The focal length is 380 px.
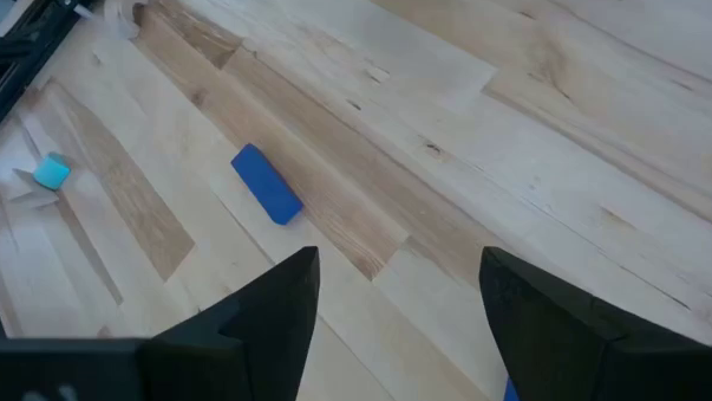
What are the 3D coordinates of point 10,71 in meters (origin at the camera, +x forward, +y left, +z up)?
(0.532, 0.471, 0.175)

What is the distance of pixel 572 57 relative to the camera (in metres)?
0.25

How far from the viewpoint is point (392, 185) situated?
0.28m

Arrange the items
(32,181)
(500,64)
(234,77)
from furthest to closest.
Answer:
(32,181) > (234,77) > (500,64)

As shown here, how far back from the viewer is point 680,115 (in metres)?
0.22

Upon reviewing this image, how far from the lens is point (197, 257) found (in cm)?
34.1

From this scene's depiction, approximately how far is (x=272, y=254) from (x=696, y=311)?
10.68 inches

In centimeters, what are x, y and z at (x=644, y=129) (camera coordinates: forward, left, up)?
(22.5, -17.4, 4.3)

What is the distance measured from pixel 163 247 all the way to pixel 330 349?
0.636 ft

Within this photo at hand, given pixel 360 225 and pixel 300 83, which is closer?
pixel 360 225

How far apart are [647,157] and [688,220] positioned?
0.135ft

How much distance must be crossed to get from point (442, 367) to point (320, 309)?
0.308 ft

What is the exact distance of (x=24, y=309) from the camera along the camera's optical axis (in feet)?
1.38

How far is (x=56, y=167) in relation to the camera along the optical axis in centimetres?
44.3

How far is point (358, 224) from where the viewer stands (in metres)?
0.29

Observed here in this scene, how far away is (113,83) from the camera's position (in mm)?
462

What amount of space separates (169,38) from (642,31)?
0.45 metres

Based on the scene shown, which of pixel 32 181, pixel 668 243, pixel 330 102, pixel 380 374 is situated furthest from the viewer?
pixel 32 181

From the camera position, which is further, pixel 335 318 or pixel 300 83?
pixel 300 83

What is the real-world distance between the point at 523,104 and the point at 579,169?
0.06 m

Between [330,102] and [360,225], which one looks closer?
[360,225]

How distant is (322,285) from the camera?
11.22 inches

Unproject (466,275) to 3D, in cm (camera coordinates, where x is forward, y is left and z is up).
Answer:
(24.5, -7.1, -4.8)
